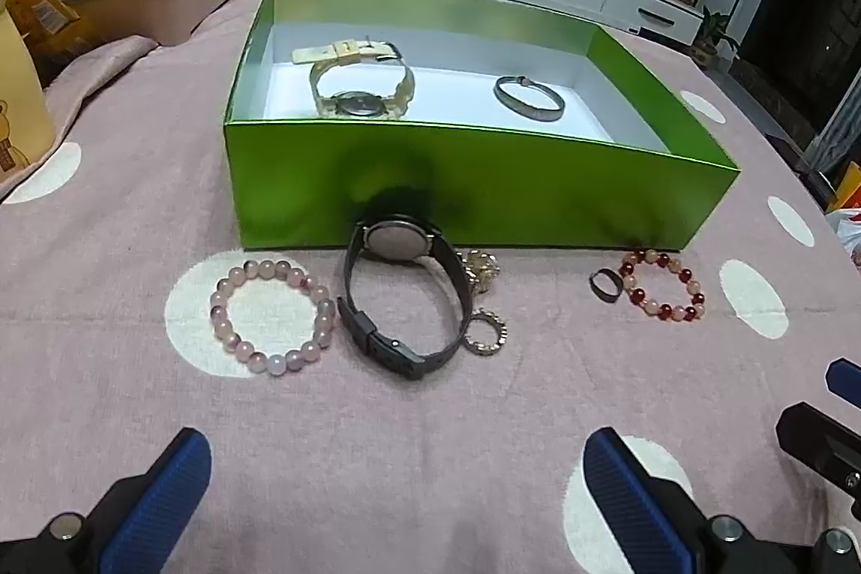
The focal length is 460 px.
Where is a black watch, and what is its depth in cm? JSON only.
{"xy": [393, 238], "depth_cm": 20.9}
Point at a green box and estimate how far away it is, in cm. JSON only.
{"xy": [497, 184], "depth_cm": 20.2}
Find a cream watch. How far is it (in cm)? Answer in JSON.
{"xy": [347, 52], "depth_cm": 23.7}
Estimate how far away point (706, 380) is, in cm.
21.1
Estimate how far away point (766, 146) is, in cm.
44.2
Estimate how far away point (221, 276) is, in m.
0.207
